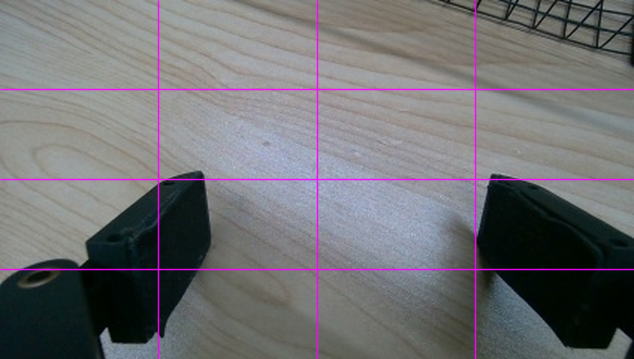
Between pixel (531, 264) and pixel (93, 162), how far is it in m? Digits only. 0.133
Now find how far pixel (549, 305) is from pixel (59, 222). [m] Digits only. 0.134
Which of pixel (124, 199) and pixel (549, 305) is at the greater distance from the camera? pixel (124, 199)
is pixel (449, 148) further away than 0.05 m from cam Yes.
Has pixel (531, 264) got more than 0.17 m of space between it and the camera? No.
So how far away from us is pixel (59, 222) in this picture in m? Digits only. 0.102
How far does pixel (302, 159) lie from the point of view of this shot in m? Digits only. 0.113
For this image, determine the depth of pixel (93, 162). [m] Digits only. 0.112
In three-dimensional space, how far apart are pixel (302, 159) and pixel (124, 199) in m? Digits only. 0.060
